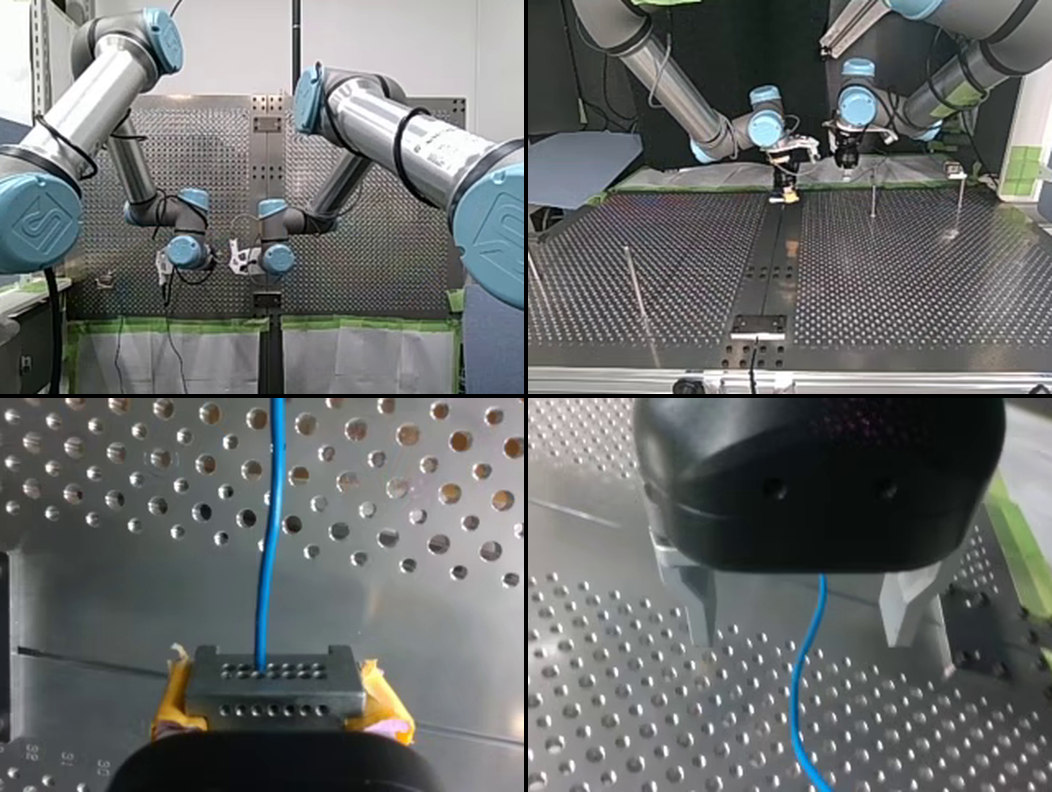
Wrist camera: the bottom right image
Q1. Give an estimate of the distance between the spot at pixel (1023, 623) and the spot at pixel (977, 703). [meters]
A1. About 0.123 meters apart.

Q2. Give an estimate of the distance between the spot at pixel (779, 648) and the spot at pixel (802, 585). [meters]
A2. About 0.071 meters apart.

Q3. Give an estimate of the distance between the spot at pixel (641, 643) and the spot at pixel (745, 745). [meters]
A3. About 0.089 meters apart.

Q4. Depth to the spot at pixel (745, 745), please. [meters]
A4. Close to 0.268 meters.

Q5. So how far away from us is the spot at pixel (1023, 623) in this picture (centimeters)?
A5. 43.5 centimeters.

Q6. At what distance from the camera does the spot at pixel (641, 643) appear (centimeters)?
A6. The spot at pixel (641, 643) sits about 29.7 centimeters away.

